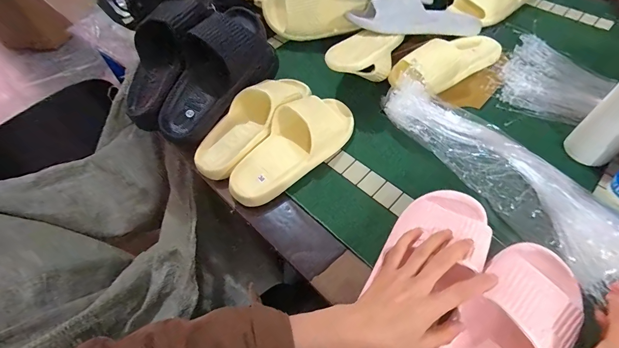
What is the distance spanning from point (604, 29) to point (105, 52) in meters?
1.192

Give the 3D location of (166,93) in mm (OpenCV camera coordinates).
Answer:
(-252, -141, 544)

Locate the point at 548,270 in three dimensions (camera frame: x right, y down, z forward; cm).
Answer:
(27.6, 11.2, 35.7)

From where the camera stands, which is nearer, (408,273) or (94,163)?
(408,273)

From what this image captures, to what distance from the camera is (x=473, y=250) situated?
35.4cm

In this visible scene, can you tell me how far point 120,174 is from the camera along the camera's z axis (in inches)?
30.86

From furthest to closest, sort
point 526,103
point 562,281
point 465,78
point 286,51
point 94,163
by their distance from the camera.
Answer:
point 94,163 > point 286,51 > point 465,78 > point 526,103 > point 562,281

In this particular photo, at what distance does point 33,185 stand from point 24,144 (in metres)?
0.609

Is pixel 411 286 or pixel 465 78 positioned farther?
pixel 465 78

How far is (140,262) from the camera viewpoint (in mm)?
595

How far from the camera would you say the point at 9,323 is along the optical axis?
0.415m

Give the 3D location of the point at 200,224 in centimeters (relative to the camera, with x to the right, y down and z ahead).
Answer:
(-27.3, 12.8, 77.7)

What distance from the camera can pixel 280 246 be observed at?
1.432ft

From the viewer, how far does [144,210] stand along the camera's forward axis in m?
0.773

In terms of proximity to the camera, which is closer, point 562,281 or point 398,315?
point 398,315

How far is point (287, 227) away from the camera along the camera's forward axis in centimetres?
45.3

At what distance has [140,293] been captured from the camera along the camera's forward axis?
55.0 centimetres

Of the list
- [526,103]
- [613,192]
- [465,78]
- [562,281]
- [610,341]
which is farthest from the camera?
[465,78]

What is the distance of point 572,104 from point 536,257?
343 millimetres

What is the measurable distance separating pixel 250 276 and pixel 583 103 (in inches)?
33.41

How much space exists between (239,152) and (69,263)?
0.411 meters

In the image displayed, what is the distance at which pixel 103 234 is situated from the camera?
75.5 cm

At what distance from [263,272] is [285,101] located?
56.9 centimetres
